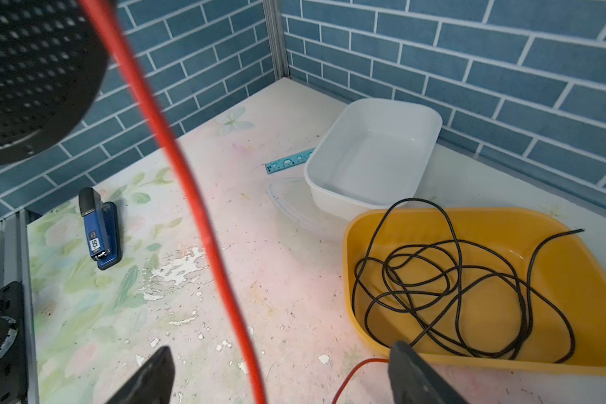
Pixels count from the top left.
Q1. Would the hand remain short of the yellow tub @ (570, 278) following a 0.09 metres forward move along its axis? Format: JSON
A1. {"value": true}

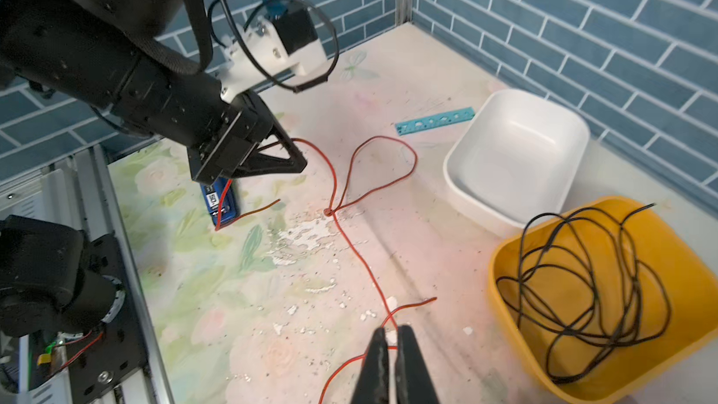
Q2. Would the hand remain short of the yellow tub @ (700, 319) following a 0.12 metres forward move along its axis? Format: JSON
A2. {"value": true}

